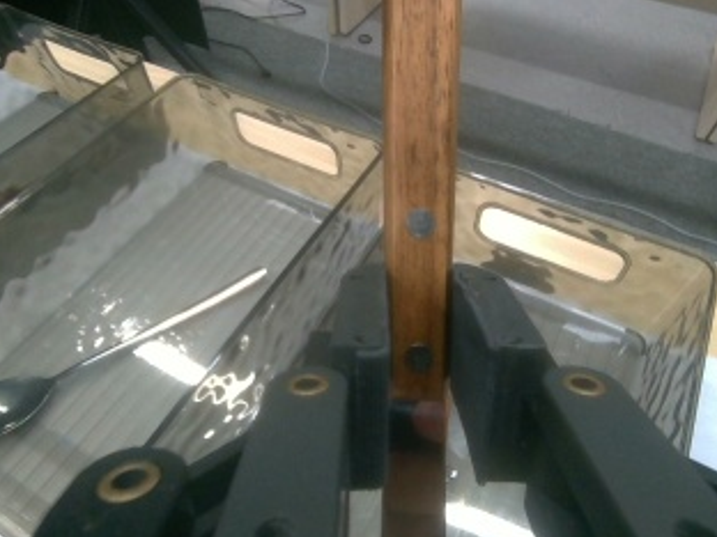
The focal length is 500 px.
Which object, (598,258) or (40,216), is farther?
(40,216)

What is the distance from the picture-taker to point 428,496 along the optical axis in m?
0.090

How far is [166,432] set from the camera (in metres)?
0.199

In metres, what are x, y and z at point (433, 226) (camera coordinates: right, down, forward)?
(0.013, -0.007, 0.086)

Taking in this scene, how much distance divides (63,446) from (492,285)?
0.268 m

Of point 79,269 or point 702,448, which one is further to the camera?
point 79,269

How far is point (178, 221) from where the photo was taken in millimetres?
358

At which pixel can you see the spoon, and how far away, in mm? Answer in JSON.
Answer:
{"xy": [5, 402], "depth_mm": 267}

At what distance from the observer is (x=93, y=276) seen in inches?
13.02

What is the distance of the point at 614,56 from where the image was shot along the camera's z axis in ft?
4.964

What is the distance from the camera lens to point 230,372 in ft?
0.745

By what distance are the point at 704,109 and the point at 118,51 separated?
4.929 feet

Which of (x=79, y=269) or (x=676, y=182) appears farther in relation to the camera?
(x=676, y=182)

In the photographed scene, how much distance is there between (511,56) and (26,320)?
1546 millimetres

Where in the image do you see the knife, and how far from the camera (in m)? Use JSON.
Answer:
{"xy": [417, 168], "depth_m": 0.085}

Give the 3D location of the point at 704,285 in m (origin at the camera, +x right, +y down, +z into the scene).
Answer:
(0.168, 0.008, 0.235)

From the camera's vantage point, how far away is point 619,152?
1287mm

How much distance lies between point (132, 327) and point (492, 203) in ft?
0.744

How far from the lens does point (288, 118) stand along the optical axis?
12.26 inches
